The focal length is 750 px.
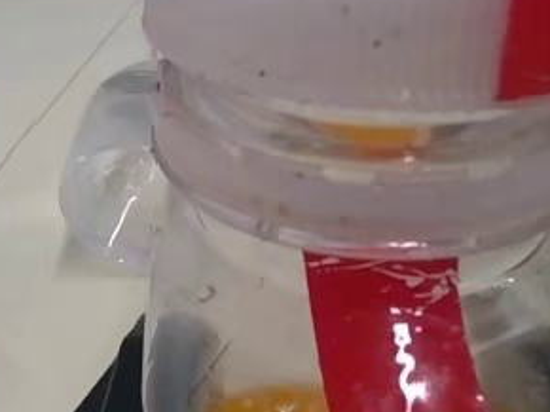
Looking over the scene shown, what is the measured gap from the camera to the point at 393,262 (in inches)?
2.35

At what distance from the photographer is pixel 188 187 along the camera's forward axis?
6.3 cm

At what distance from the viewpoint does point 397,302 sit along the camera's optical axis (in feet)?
0.194

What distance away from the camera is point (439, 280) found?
60 mm

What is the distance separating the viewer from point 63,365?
0.262 m

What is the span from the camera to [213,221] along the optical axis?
0.215 feet

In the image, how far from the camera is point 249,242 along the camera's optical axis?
6.4 centimetres

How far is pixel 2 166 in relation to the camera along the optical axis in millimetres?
382

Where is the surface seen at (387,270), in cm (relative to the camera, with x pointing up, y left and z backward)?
(-0.5, -0.9, -6.0)

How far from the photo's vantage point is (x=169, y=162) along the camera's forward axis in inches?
2.53
